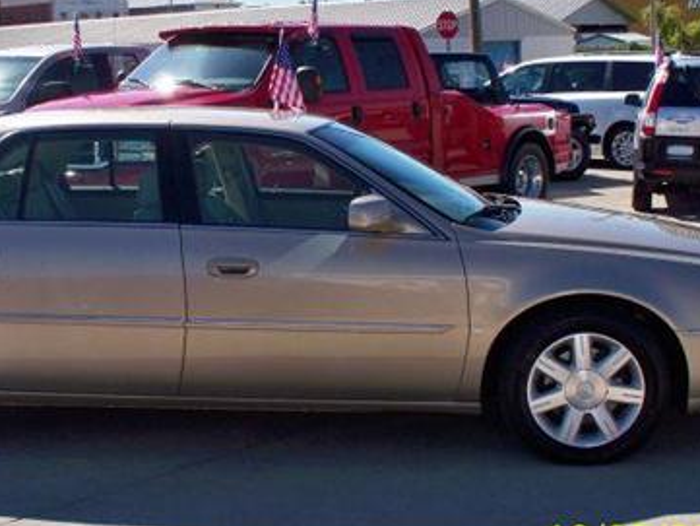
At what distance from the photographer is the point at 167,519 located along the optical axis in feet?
17.6

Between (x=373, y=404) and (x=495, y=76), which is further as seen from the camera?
(x=495, y=76)

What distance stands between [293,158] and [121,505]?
5.56 ft

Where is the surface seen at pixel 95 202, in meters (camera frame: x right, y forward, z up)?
(-1.12, 5.98, 0.27)

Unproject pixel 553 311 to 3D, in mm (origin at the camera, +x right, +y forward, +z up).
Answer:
(857, 5867, -203)

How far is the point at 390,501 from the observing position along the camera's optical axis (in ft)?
18.2

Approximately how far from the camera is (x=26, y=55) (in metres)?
14.9

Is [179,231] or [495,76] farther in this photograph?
[495,76]

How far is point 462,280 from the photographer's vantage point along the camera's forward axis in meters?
5.78

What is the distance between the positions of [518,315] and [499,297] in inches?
4.7

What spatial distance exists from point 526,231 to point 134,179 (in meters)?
1.73

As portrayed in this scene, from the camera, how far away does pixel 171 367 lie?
19.3 ft

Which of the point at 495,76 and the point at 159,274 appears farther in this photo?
the point at 495,76

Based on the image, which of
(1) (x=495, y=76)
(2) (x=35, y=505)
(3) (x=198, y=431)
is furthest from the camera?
(1) (x=495, y=76)

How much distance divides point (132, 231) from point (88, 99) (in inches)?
203

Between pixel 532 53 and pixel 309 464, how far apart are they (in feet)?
157

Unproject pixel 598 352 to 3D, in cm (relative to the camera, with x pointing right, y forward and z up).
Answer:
(104, 587, -37)

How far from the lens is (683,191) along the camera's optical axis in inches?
612

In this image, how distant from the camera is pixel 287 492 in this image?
567cm

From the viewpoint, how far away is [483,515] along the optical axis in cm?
539

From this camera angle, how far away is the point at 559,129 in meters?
16.3

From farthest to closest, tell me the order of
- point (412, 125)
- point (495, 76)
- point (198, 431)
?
point (495, 76)
point (412, 125)
point (198, 431)

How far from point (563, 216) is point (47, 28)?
57.0 meters
